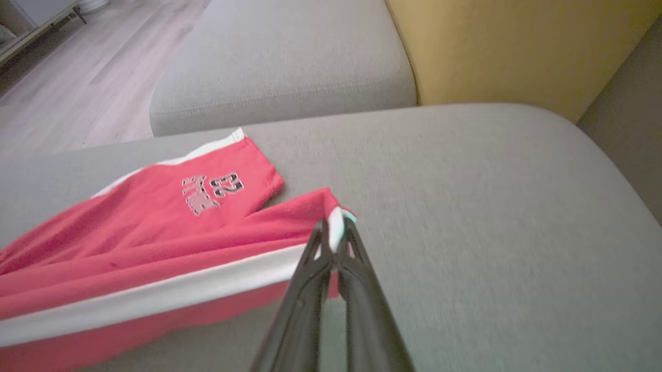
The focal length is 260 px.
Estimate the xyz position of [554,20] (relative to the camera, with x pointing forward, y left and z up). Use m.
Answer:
(0.324, -0.300, 0.251)

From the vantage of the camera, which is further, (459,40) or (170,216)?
(459,40)

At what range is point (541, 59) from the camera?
368 mm

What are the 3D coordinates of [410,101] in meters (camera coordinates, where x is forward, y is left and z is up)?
(0.496, -0.154, 0.206)

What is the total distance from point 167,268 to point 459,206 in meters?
0.252

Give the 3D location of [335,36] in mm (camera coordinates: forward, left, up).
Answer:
(521, -10, 352)

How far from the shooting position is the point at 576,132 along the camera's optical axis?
0.314 meters

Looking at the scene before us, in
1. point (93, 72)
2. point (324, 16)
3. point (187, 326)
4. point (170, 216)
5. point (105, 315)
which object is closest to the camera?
point (105, 315)

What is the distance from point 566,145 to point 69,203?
0.625 m

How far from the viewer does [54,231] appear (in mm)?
252

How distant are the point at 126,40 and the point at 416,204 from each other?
2.340 metres

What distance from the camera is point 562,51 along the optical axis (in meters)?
0.358

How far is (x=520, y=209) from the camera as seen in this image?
24.3 cm

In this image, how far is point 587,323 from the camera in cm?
18.6

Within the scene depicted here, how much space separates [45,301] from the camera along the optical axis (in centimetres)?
16.5

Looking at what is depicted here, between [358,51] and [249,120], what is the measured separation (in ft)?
0.824

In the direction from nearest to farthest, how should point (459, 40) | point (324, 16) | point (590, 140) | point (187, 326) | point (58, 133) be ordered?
1. point (187, 326)
2. point (590, 140)
3. point (459, 40)
4. point (324, 16)
5. point (58, 133)

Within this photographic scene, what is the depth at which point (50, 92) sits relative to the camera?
1.423 meters

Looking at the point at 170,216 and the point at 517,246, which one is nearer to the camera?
the point at 517,246

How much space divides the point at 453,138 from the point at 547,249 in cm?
15.5

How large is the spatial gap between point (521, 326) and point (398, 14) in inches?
26.48

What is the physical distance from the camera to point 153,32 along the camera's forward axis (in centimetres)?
167.7

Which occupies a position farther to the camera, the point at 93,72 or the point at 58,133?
the point at 93,72
